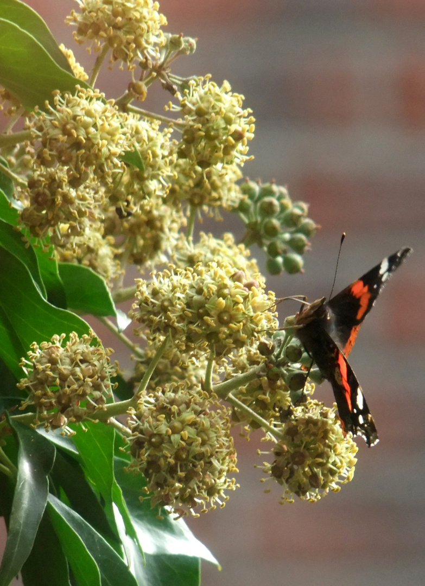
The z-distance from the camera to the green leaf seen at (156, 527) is eleven inches.
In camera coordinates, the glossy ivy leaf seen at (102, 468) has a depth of ten inches.
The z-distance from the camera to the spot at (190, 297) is ten inches.
